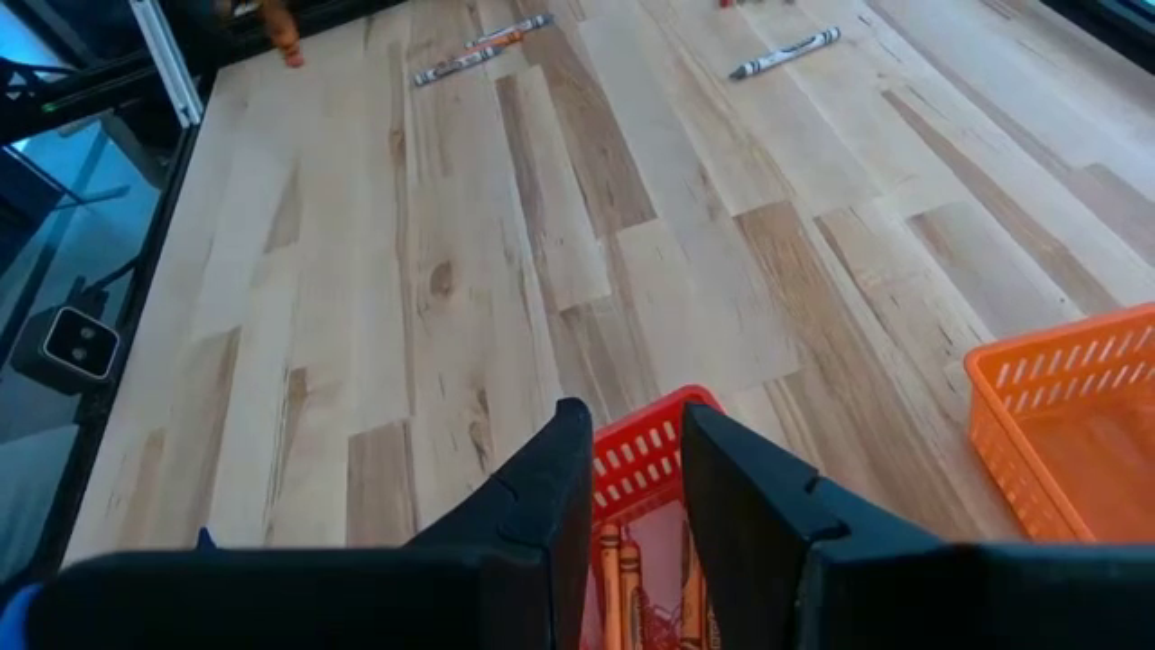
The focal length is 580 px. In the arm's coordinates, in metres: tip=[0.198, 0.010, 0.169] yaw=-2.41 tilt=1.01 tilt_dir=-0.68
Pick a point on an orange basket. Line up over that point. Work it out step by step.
Orange basket: pixel (1065, 387)
Where the gripper would land: (715, 607)
Error right in the picture ≈ 0.163 m
Error up in the picture ≈ 0.078 m
Picture right, in the arm's axes = (cos(yaw), sin(yaw)) = (cos(-2.41), sin(-2.41)) = (-0.744, -0.668)
Picture up, in the arm's axes = (-sin(yaw), cos(yaw)) = (0.668, -0.744)
Move = error right * picture right + error up * picture up = 0.163 * (-0.744, -0.668) + 0.078 * (0.668, -0.744) = (-0.069, -0.167) m
New position = tip + move = (0.198, 0.010) + (-0.069, -0.167) = (0.129, -0.157) m
Distance to move = sqrt((-0.069)^2 + (-0.167)^2) = 0.181 m
Lined up before the move (within 0.02 m)? 0.181 >= 0.02, so no
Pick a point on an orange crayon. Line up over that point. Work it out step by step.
Orange crayon: pixel (632, 553)
Where the gripper would land: (715, 607)
Error right in the picture ≈ -0.034 m
Error up in the picture ≈ 0.024 m
Picture right, in the arm's axes = (cos(yaw), sin(yaw)) = (cos(-2.41), sin(-2.41)) = (-0.744, -0.668)
Picture up, in the arm's axes = (-sin(yaw), cos(yaw)) = (0.668, -0.744)
Move = error right * picture right + error up * picture up = -0.034 * (-0.744, -0.668) + 0.024 * (0.668, -0.744) = (0.041, 0.005) m
New position = tip + move = (0.198, 0.010) + (0.041, 0.005) = (0.239, 0.015) m
Distance to move = sqrt(0.041^2 + 0.005^2) = 0.041 m
Lined up before the move (within 0.02 m)? 0.041 >= 0.02, so no
